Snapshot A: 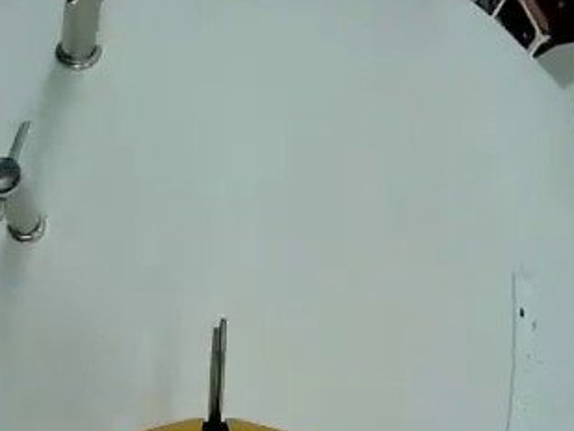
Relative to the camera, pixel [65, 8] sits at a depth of 15 cm.
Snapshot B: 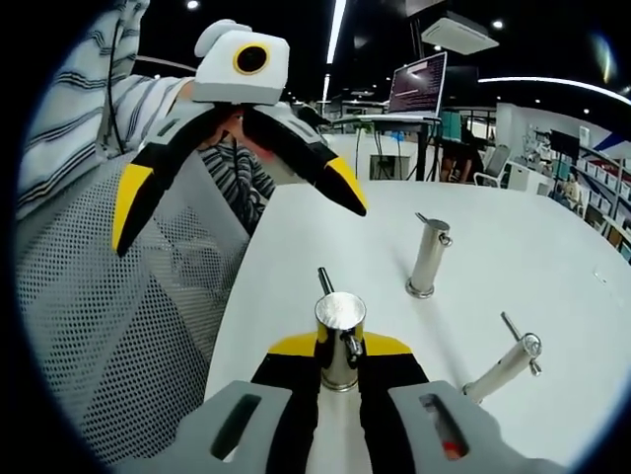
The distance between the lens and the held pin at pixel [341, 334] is 8 cm.
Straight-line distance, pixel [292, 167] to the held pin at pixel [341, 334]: 13 cm.
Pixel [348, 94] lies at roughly 445 cm from the camera.
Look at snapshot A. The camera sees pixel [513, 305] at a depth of 34 cm.
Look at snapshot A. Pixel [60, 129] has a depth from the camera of 17 cm.
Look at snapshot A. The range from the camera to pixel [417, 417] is 24 cm.
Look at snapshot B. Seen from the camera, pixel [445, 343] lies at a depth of 12 cm.
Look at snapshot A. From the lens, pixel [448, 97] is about 36 cm away.
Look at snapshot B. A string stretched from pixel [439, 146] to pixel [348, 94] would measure 425 cm.
